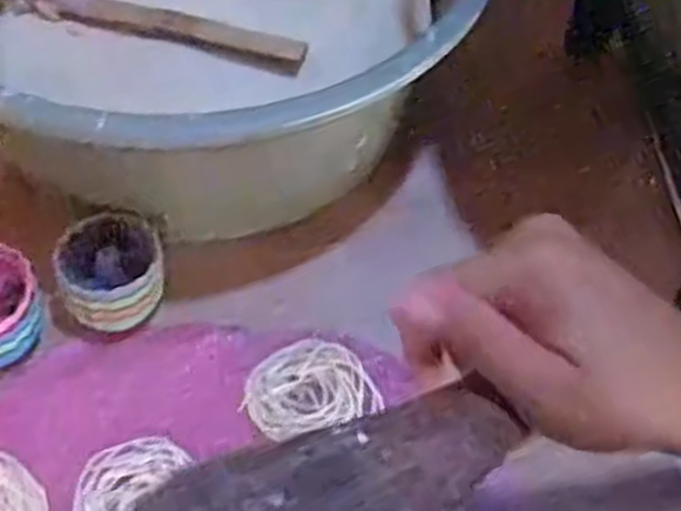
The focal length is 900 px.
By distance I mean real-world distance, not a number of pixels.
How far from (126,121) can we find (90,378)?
0.180m

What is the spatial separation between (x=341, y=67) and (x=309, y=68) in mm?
21

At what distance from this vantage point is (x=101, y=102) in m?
0.553

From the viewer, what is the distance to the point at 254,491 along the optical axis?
24.8 centimetres

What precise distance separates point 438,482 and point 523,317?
6.3 cm

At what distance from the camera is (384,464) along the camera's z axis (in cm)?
26.6

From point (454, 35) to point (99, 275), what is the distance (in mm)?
257

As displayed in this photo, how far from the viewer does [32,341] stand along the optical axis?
55.7 cm

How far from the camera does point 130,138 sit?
18.37 inches

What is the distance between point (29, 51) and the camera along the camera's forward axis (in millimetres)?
564

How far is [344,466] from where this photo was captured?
262 mm

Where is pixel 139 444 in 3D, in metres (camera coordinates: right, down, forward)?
(-0.116, 0.106, 0.542)

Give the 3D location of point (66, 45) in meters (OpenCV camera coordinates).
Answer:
(-0.175, -0.135, 0.566)

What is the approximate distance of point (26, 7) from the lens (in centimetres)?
58.0

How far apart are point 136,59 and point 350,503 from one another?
0.390 m

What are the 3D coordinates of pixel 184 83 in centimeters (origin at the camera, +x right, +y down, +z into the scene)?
(-9.8, -10.9, 55.9)

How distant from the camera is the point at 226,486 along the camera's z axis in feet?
0.816
